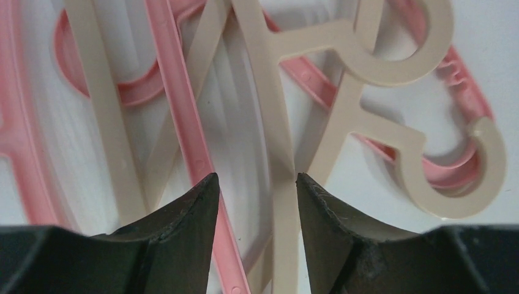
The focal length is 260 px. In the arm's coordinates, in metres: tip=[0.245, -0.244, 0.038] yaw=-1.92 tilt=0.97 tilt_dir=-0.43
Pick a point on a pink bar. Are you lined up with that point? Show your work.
Pink bar: pixel (177, 92)
Going straight down, the gripper lands at: (253, 177)
Offset right in the image ≈ -0.049 m
Offset up in the image ≈ 0.055 m
Image right, in the arm's axes = (cos(yaw), sin(yaw)) = (cos(-1.92), sin(-1.92)) = (-0.342, -0.940)
Image up, in the arm's axes = (-sin(yaw), cos(yaw)) = (0.940, -0.342)
Move = offset right × image right + offset up × image up = -0.049 × (-0.342, -0.940) + 0.055 × (0.940, -0.342) = (0.068, 0.027) m
Goal = tip + move = (0.245, -0.244) + (0.068, 0.027) = (0.313, -0.217) m
Distance to move = √(0.068² + 0.027²) = 0.073 m
Lined up (within 0.02 m)? 0.073 ≥ 0.02, so no
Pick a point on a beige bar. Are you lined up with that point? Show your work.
Beige bar: pixel (273, 89)
Going straight down, the gripper lands at: (253, 177)
Offset right in the image ≈ 0.011 m
Offset up in the image ≈ 0.056 m
Image right, in the arm's axes = (cos(yaw), sin(yaw)) = (cos(-1.92), sin(-1.92)) = (-0.342, -0.940)
Image up, in the arm's axes = (-sin(yaw), cos(yaw)) = (0.940, -0.342)
Move = offset right × image right + offset up × image up = 0.011 × (-0.342, -0.940) + 0.056 × (0.940, -0.342) = (0.049, -0.029) m
Goal = tip + move = (0.245, -0.244) + (0.049, -0.029) = (0.294, -0.273) m
Distance to move = √(0.049² + (-0.029)²) = 0.057 m
Lined up (within 0.02 m)? 0.057 ≥ 0.02, so no
